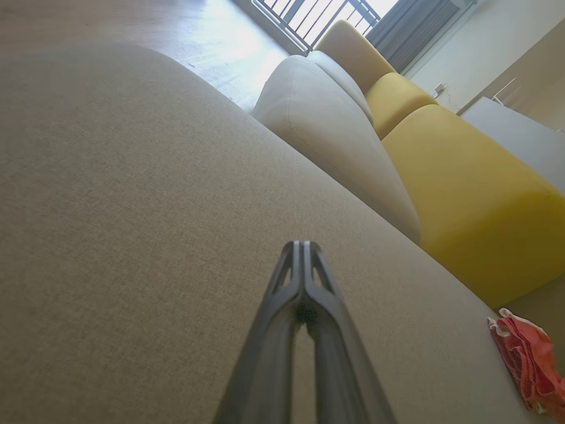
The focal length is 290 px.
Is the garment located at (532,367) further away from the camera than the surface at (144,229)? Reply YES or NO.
YES

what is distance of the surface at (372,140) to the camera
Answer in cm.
118.9 cm

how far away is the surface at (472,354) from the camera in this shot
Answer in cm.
38.6 cm

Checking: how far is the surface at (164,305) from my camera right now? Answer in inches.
7.0 in

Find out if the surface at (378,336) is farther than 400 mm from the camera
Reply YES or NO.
NO

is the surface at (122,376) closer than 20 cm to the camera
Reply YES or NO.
YES

